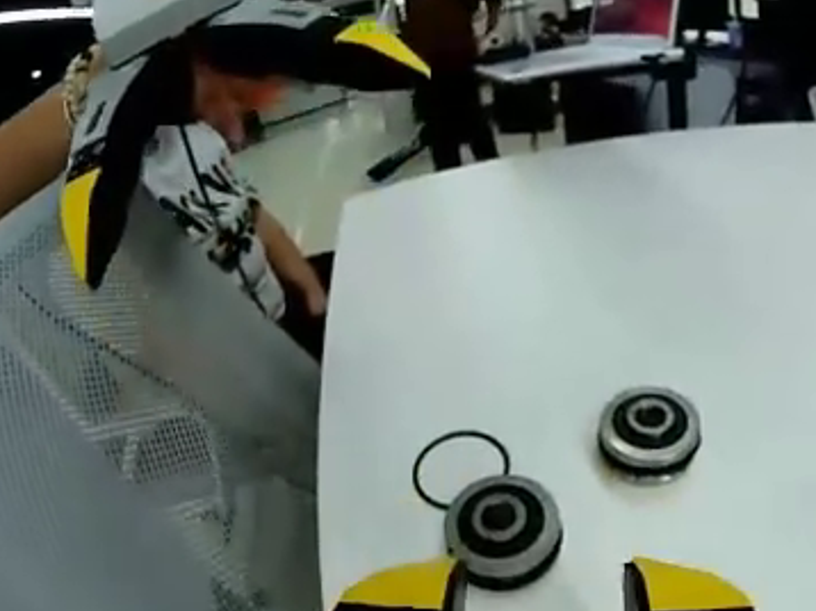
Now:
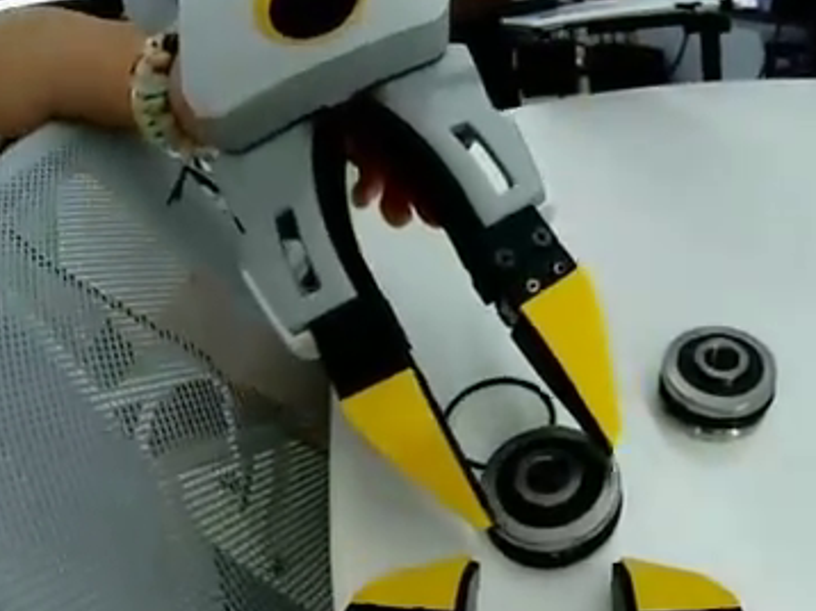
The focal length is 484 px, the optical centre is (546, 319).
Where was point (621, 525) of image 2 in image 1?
[562, 555]
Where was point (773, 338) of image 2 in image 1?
[706, 392]
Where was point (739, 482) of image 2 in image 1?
[666, 521]
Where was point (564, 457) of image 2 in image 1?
[513, 500]
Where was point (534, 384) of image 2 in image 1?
[491, 436]
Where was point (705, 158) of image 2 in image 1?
[659, 214]
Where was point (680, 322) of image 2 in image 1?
[616, 382]
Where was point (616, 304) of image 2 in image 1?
[566, 362]
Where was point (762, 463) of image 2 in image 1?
[688, 505]
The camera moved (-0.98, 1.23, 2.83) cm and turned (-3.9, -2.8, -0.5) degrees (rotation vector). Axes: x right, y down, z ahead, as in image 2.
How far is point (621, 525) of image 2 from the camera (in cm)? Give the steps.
In image 1: (562, 555)
Lens distortion: too large to triangulate
Depth by eye ≈ 14.1 cm
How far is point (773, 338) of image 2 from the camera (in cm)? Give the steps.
In image 1: (706, 392)
Lens distortion: too large to triangulate
Depth by eye ≈ 18.9 cm
